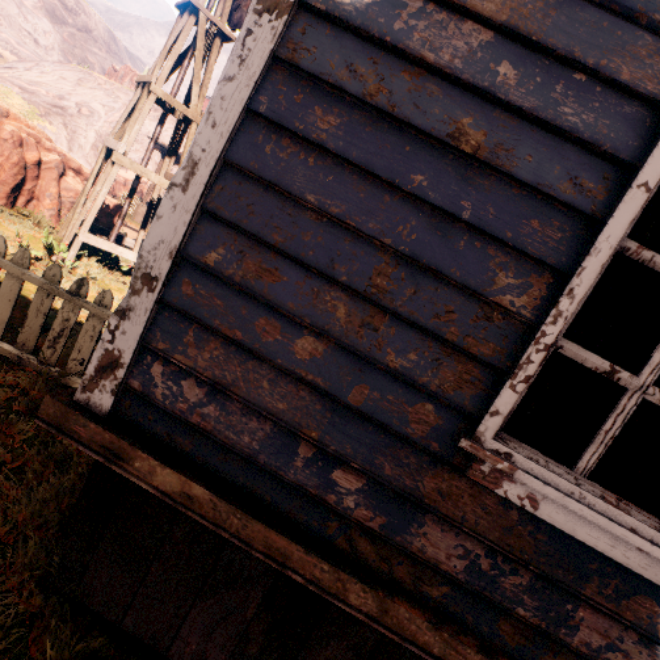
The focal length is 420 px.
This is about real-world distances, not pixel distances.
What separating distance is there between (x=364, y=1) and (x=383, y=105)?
38 cm

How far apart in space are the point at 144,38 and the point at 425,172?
10400 cm

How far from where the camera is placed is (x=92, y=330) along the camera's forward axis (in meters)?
3.95

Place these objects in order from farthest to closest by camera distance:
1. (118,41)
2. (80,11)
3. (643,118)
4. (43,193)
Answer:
(118,41) > (80,11) > (43,193) > (643,118)

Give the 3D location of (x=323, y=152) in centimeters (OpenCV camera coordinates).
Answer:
(-3, -69, 172)

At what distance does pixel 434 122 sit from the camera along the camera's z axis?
5.38 ft

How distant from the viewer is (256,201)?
5.79 ft

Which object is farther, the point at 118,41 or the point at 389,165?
the point at 118,41

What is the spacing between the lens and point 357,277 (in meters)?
1.71

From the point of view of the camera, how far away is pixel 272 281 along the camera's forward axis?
176 centimetres

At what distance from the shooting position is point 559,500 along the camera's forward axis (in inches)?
60.1

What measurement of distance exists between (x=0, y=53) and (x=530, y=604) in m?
69.9

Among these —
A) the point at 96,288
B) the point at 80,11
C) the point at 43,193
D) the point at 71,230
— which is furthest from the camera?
the point at 80,11

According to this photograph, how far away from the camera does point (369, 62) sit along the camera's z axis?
5.51ft

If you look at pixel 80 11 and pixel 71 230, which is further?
pixel 80 11

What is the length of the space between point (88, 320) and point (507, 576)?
3.90 m

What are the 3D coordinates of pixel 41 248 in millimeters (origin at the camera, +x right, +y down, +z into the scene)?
(-5654, -1557, 8423)

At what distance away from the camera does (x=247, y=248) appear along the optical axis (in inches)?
70.1

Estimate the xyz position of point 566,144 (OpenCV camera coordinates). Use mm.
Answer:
(864, -669, 1588)

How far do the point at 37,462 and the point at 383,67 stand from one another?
3.18 metres

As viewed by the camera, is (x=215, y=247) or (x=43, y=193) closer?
(x=215, y=247)

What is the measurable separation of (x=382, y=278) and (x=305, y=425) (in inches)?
27.2

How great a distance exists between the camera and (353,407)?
1.72 m
